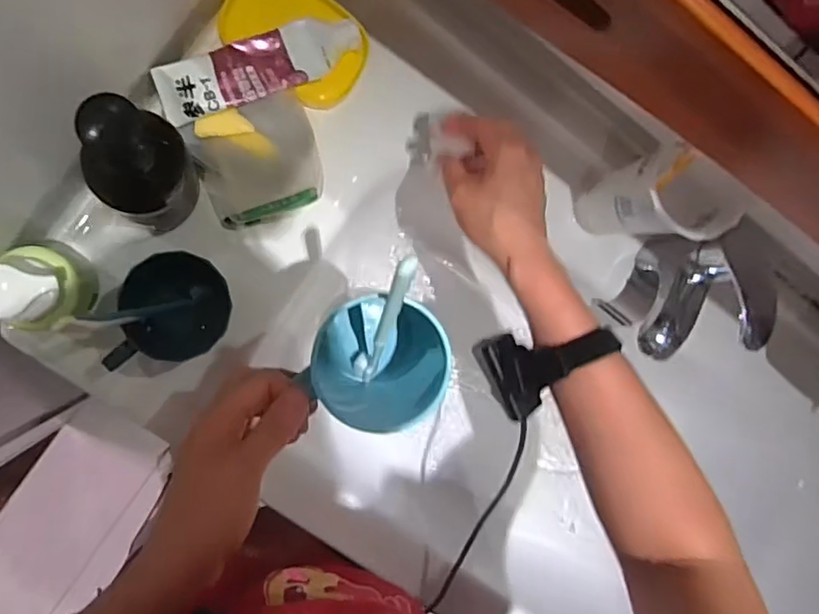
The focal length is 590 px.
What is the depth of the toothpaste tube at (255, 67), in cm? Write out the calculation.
Edges: (159, 101), (360, 33)
Physical span ≈ 19.1 cm
Span in pixels = √((360 − 159)² + (101 − 33)²) = 212 px
Depth = focal length × physical span / span in pixels = 590 × 19.1 / 212 = 53.2 cm
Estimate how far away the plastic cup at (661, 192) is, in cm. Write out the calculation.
Edges: (575, 199), (746, 211)
Physical span ≈ 15.9 cm
Span in pixels = √((746 − 575)² + (211 − 199)²) = 171 px
Depth = focal length × physical span / span in pixels = 590 × 15.9 / 171 = 54.9 cm
